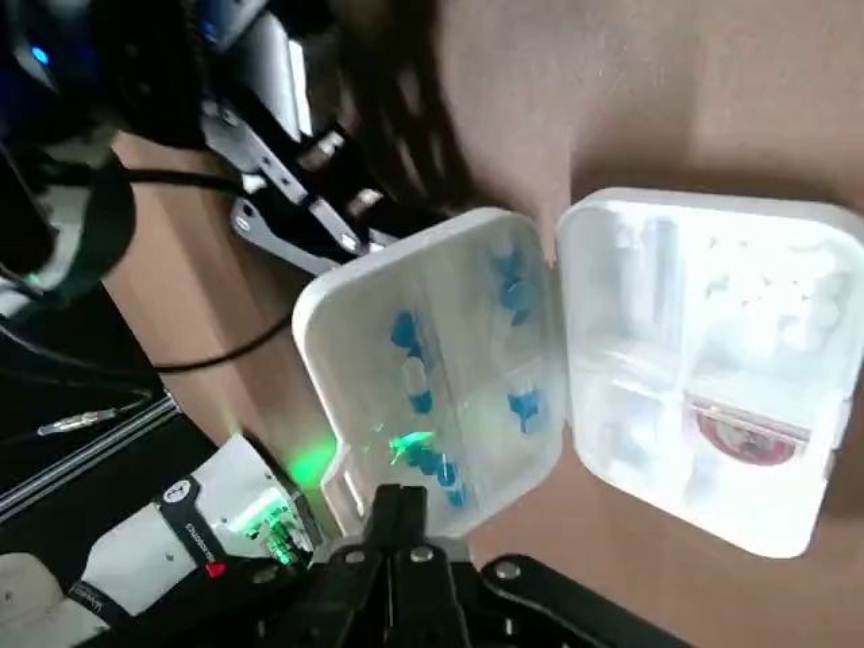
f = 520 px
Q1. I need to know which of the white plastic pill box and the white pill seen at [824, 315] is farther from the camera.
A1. the white plastic pill box

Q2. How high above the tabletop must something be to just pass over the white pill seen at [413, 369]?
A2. 2.6 inches

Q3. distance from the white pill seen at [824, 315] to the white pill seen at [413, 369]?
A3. 4.1 inches

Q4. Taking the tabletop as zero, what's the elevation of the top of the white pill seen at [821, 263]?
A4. 0.6 inches

